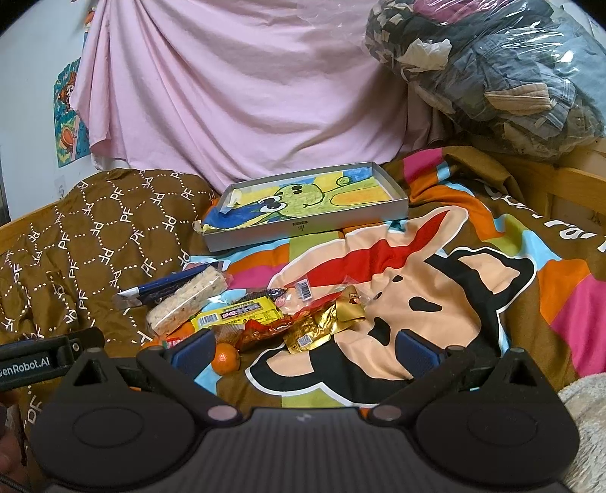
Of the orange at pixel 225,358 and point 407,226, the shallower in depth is the orange at pixel 225,358.
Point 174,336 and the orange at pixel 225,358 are 127 millimetres apart.
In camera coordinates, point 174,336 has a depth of 352 millimetres.
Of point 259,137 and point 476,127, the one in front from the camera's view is point 476,127.
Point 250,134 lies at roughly 635 millimetres from the camera.
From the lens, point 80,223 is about 431 millimetres away.
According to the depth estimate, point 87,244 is 413 millimetres from the camera.
